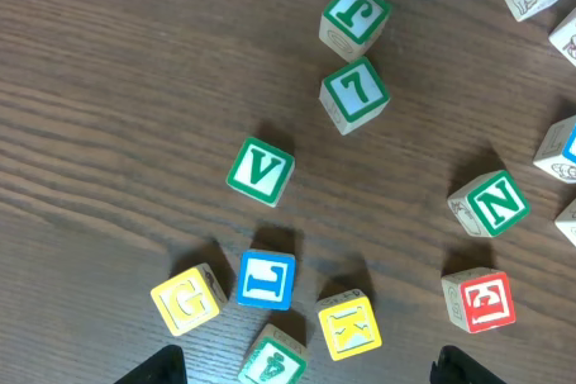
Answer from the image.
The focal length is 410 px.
Prompt: Horizontally in the photo, is the path from the yellow-faced cube at 190,298 to the green-faced cube at 488,204 to the right or to the left? Format: JSON
Response: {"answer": "right"}

Prompt: Which way in the image, up or down, should the robot move the yellow-faced cube at 190,298 to put it at the block at 356,98? Format: JSON
Response: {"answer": "up"}

Prompt: Using the yellow-faced cube at 190,298 as the origin, is the green-faced cube at 488,204 up or down along the image's vertical axis? Format: JSON
Response: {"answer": "up"}

